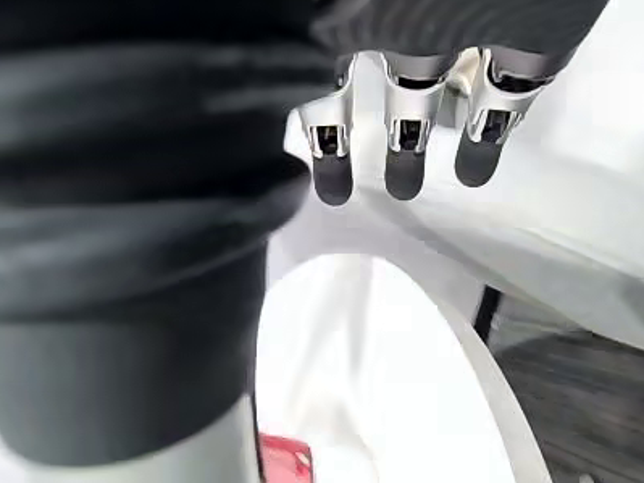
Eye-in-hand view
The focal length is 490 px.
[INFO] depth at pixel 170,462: 6.4 centimetres
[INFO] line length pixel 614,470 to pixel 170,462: 77.2 centimetres
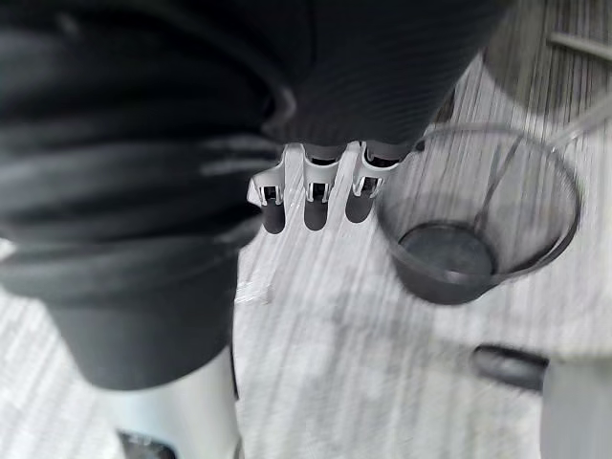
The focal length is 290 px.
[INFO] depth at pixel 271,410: 54.1 centimetres
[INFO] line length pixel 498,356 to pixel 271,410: 40.8 centimetres
